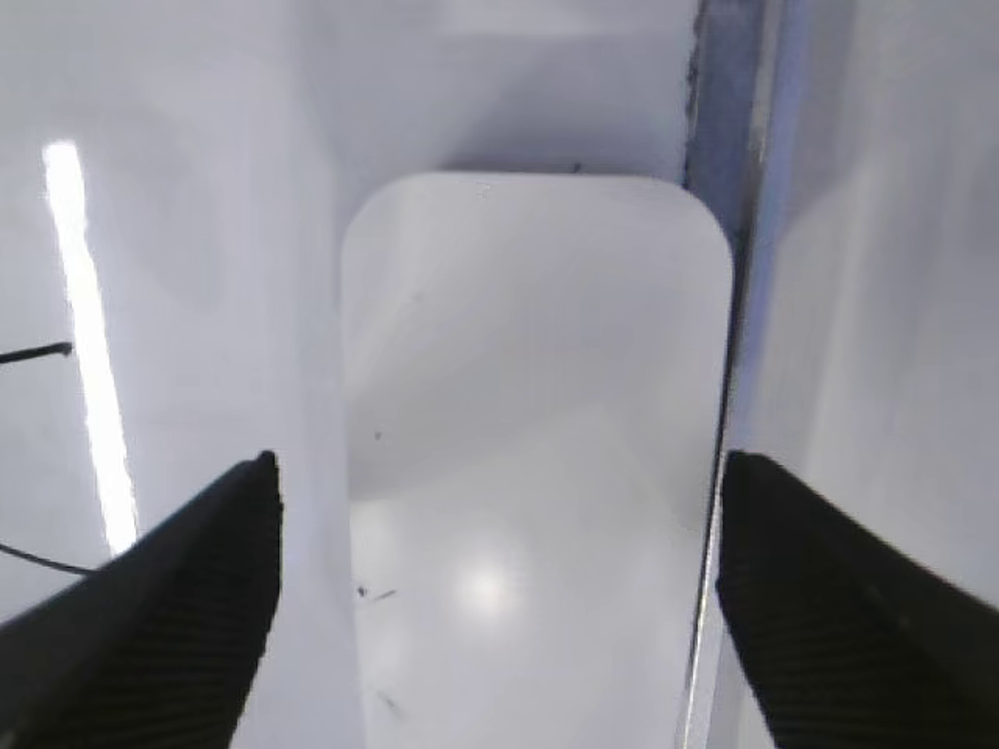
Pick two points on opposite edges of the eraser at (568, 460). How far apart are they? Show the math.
Physical span ≈ 5.9 cm
Endpoints: (348, 460), (712, 460)
Apparent span = 712 − 348 = 364 px
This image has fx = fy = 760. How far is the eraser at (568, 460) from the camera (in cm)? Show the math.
Distance = focal length × physical span ÷ apparent span = 760 × 5.9 ÷ 364 = 12.3 cm
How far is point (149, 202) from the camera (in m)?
0.15
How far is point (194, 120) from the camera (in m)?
0.14
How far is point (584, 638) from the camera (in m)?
0.14
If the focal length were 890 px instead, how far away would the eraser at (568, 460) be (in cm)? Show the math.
Distance = focal length × physical span ÷ apparent span = 890 × 5.9 ÷ 364 = 14.4 cm
